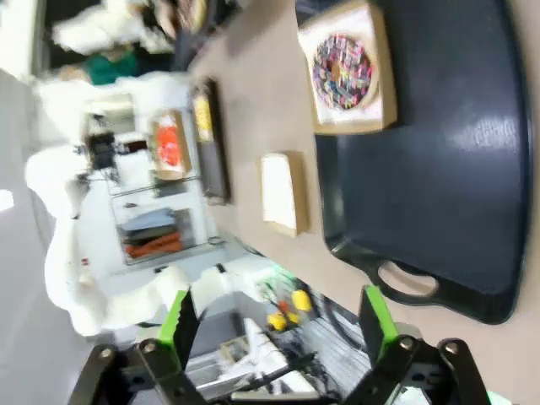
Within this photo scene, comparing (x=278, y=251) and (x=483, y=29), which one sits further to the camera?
(x=278, y=251)

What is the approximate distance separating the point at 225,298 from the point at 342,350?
3980 mm

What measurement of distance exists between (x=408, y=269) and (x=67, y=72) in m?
2.925

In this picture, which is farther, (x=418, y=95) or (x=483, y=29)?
(x=418, y=95)

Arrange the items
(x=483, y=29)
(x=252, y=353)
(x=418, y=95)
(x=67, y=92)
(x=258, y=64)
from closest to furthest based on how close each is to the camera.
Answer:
(x=483, y=29) → (x=418, y=95) → (x=258, y=64) → (x=252, y=353) → (x=67, y=92)

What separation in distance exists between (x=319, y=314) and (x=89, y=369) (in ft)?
2.765

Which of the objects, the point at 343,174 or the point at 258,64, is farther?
the point at 258,64

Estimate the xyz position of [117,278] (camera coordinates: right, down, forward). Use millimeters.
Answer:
(-2317, 1012, 4062)

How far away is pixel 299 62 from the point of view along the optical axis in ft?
1.416

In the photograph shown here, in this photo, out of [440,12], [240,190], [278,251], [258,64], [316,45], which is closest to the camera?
[440,12]

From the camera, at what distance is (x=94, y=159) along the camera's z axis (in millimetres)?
589

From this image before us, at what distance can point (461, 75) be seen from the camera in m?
0.216

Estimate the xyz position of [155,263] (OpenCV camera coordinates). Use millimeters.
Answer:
(-1755, 800, 4266)

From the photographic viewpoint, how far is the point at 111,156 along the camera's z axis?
635 mm

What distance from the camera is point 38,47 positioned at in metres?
2.507

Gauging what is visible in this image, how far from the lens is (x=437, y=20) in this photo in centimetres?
21.7

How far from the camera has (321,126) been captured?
369 millimetres

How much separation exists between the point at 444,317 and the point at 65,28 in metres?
2.456

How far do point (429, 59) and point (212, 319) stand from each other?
477.0cm

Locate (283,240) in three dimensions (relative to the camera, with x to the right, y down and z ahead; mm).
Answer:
(20, 64, 626)

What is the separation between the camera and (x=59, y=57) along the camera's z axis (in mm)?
2818

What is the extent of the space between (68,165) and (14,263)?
291.6 centimetres

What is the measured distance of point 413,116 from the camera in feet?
0.912
